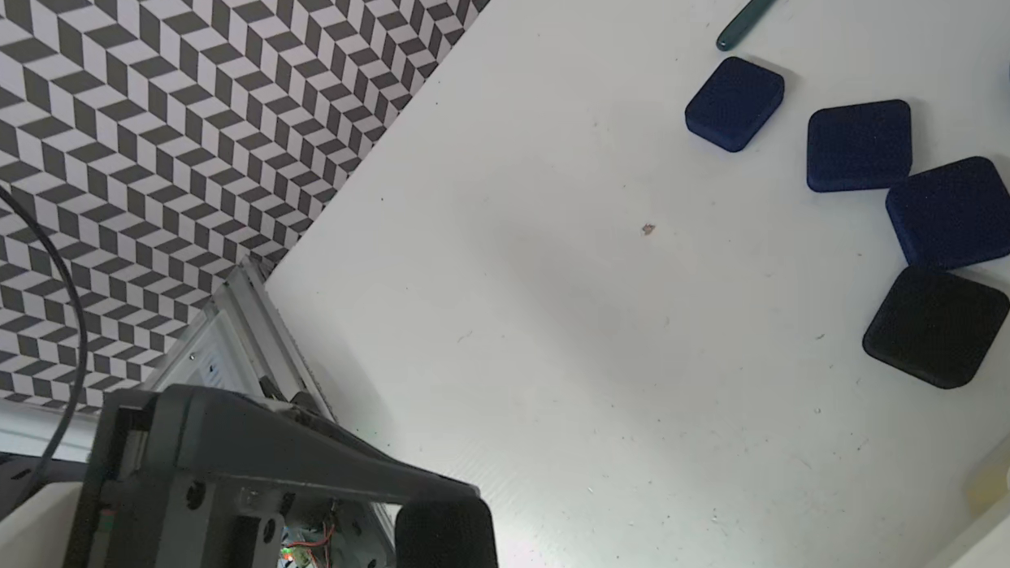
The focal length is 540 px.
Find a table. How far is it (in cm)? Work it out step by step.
Position in the image: (632, 357)
Edge pixels: (491, 4), (1004, 434)
Apparent size = sqrt((1004 - 491)**2 + (434 - 4)**2) = 669 px
Physical size ~ 54.0 cm
Depth = focal length * physical size / apparent size = 540 * 54.0 / 669 = 43.6 cm
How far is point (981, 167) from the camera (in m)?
0.332
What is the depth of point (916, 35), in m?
0.387
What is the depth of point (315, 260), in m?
0.617
